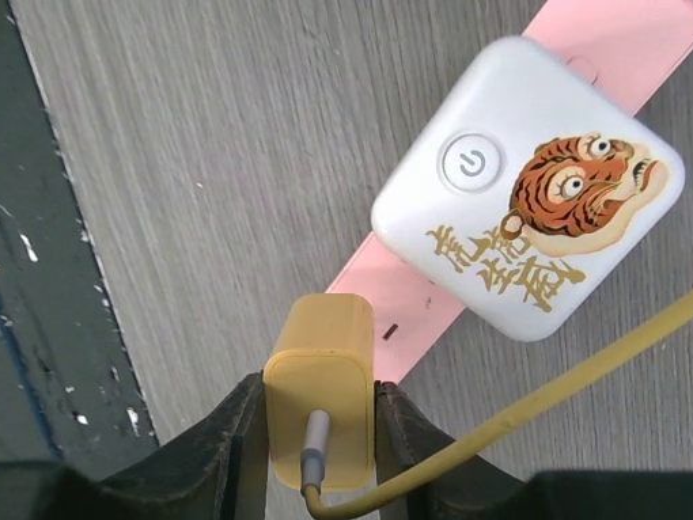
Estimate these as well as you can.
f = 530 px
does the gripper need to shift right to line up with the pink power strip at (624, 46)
Yes.
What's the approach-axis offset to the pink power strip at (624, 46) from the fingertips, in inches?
3.3
